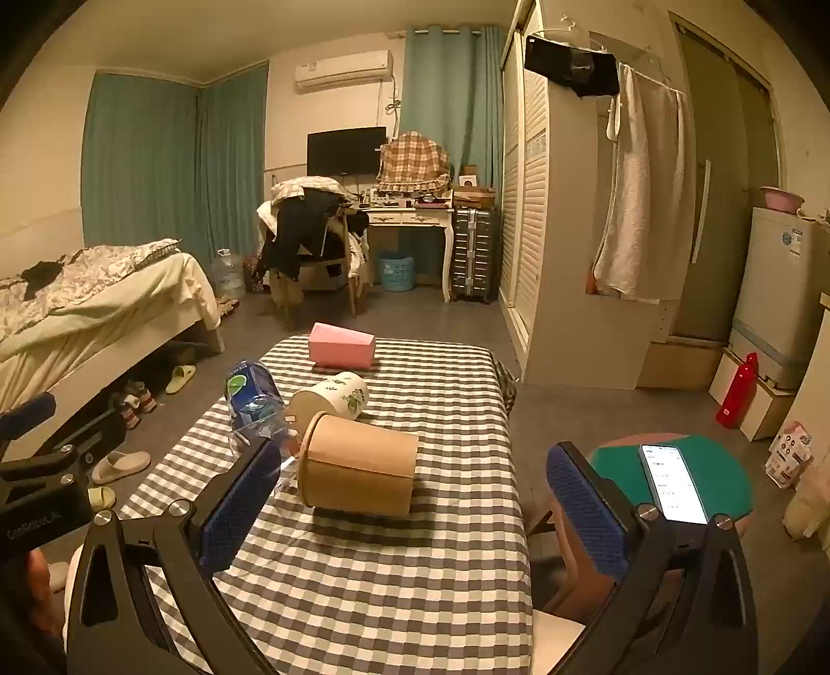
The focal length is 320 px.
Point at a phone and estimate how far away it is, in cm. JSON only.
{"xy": [661, 462], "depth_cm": 31.4}
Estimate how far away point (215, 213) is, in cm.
279.0
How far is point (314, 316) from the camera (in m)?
2.07
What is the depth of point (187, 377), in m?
1.29
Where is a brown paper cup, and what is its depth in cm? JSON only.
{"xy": [356, 467], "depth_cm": 21.7}
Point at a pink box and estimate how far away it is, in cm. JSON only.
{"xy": [332, 345], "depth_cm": 46.2}
